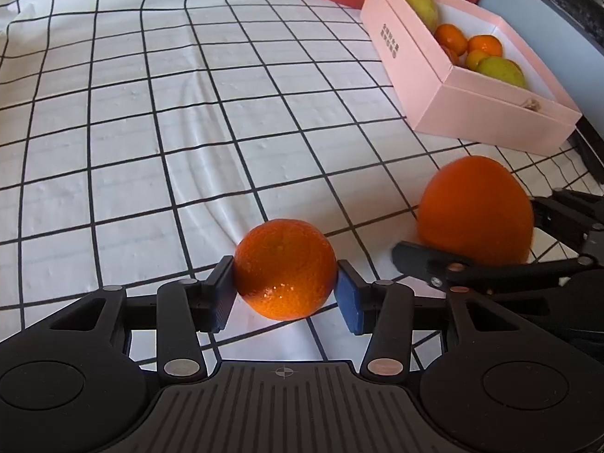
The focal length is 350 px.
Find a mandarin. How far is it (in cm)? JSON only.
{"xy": [285, 267], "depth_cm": 12.8}
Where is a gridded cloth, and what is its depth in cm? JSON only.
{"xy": [134, 86], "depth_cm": 23.6}
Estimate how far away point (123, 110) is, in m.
0.22
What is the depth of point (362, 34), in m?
0.35
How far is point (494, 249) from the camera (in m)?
0.14
